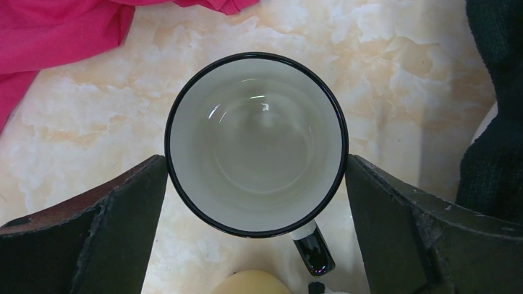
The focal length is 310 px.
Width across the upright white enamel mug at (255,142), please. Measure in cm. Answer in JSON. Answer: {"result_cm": 7.9}
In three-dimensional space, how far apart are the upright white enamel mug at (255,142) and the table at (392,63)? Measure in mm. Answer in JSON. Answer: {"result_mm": 140}
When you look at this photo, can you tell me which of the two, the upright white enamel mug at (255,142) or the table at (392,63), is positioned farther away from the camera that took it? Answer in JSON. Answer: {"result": "table"}
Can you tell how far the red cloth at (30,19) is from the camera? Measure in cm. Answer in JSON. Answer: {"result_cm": 24.7}
